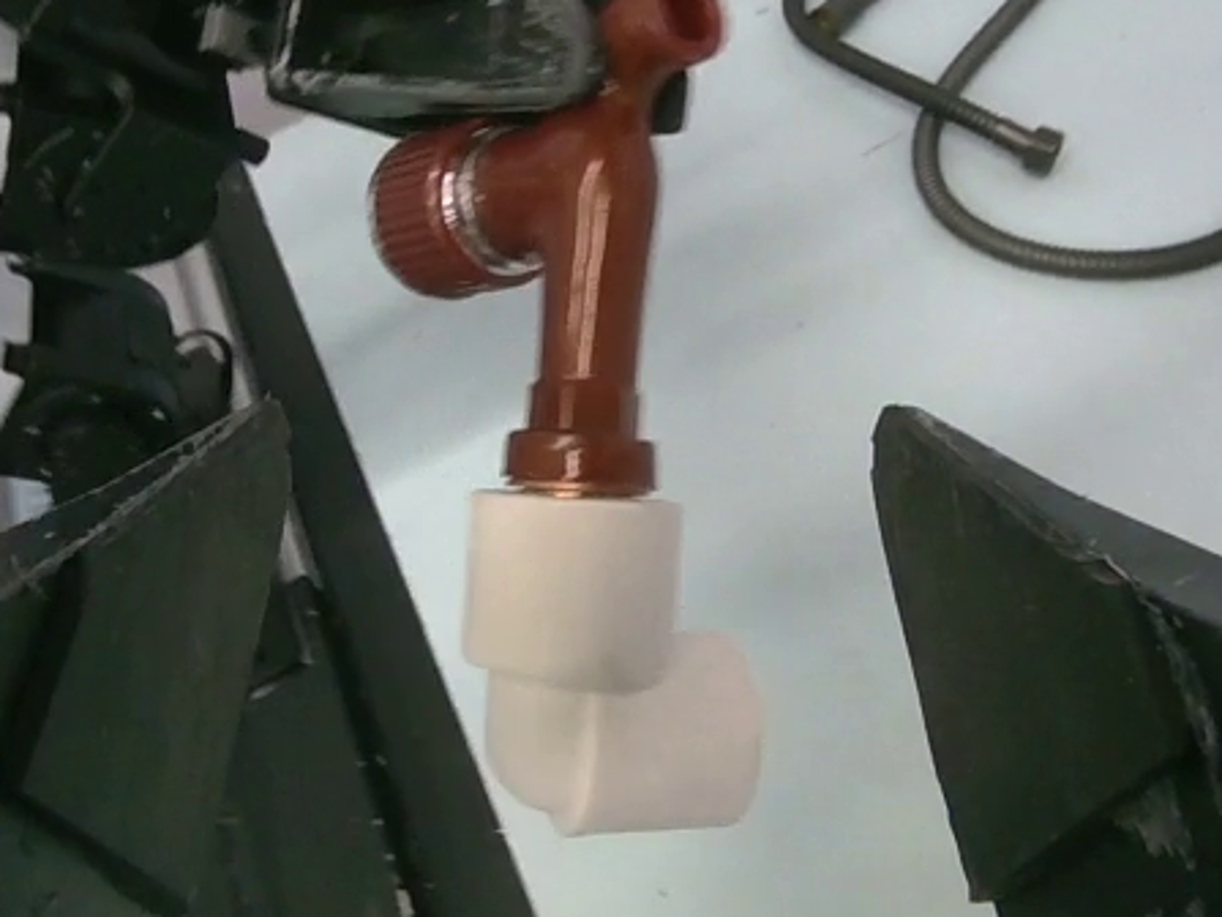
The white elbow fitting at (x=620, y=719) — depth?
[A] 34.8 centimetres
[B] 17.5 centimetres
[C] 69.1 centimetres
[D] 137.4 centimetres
[B] 17.5 centimetres
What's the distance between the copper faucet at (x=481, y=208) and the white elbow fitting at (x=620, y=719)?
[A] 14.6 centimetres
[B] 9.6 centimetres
[B] 9.6 centimetres
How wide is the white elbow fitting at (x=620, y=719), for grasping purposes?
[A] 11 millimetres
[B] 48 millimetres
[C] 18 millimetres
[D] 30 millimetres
[B] 48 millimetres
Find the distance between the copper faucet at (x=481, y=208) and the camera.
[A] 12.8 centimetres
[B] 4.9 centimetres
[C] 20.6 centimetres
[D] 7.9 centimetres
[C] 20.6 centimetres
